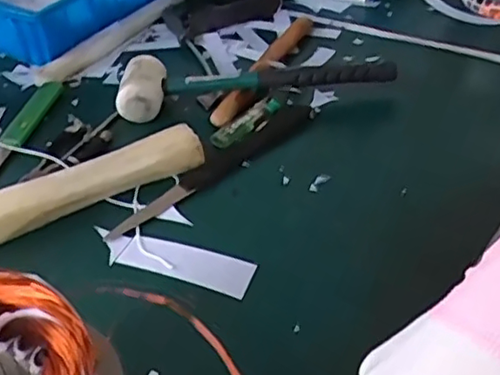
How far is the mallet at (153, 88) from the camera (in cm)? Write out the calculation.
Opposite edges: (120, 81), (391, 81)
True size ~ 29.3 cm
Size in pixels = 391 - 120 = 271 px
Focal length ~ 610 px
Depth = focal length * true size / size in pixels = 610 * 29.3 / 271 = 66.0 cm
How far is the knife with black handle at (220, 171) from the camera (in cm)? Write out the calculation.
Opposite edges: (110, 241), (309, 106)
True size ~ 22.5 cm
Size in pixels = sqrt((309 - 110)**2 + (241 - 106)**2) = 240 px
Depth = focal length * true size / size in pixels = 610 * 22.5 / 240 = 57.2 cm
